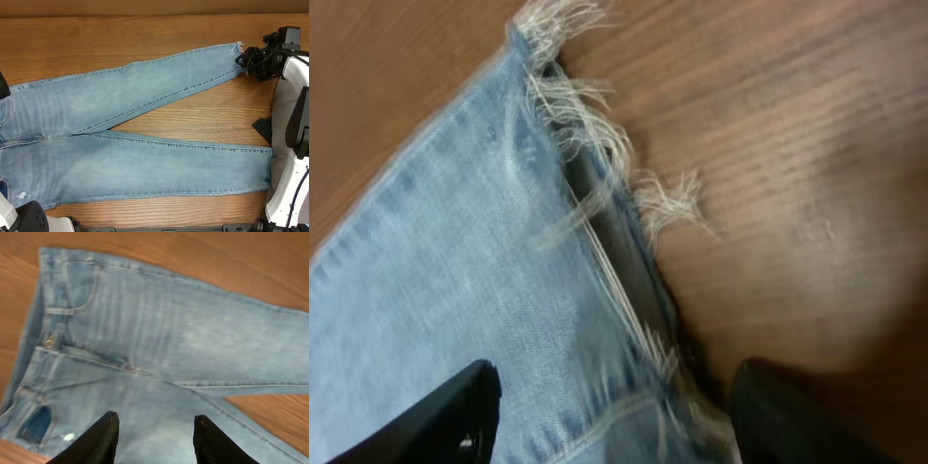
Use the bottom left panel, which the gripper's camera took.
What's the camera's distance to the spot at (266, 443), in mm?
454 mm
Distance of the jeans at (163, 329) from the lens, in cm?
43.4 cm
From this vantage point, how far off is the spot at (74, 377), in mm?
416 mm
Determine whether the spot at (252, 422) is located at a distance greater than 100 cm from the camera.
no
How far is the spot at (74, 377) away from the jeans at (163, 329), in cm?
20.3 cm
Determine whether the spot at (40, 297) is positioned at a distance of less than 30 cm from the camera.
no
